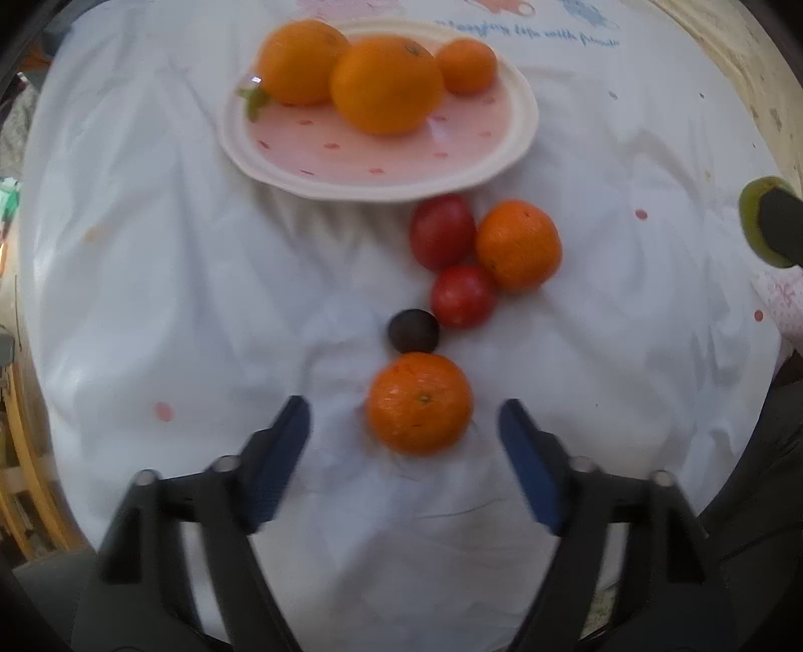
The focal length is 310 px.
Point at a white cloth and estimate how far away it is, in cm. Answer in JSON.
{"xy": [190, 295], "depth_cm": 12.2}
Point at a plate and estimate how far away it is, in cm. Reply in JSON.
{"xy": [302, 150], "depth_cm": 15.2}
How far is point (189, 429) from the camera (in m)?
0.112
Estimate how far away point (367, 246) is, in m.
0.147
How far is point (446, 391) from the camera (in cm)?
11.2
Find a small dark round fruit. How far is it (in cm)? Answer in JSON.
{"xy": [414, 331], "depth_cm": 13.5}
